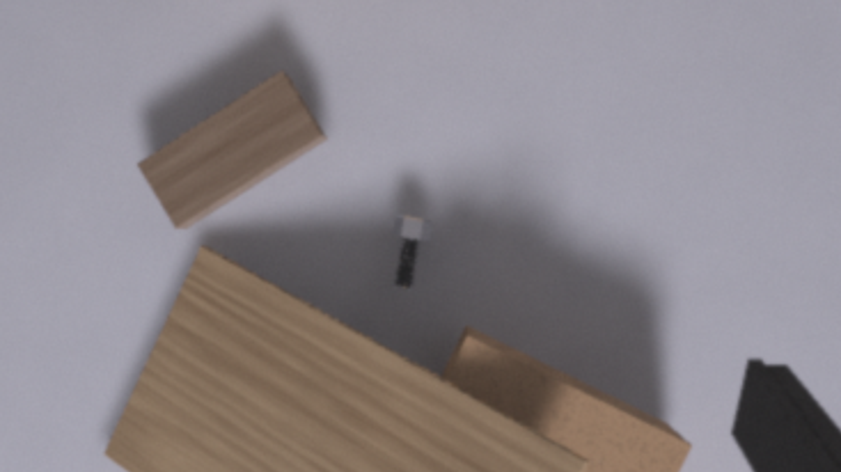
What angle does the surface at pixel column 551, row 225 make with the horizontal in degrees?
0°

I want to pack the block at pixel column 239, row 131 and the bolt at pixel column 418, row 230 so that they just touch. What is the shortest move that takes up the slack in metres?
0.041 m

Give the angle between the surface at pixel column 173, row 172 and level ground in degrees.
0°

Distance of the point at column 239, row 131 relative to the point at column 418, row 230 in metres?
0.077 m

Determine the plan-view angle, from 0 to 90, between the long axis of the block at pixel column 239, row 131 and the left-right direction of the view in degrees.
32°

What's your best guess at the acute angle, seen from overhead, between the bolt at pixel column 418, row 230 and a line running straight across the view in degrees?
81°

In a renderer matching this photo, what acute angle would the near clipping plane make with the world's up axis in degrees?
88°

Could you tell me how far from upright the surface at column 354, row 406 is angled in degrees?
70°

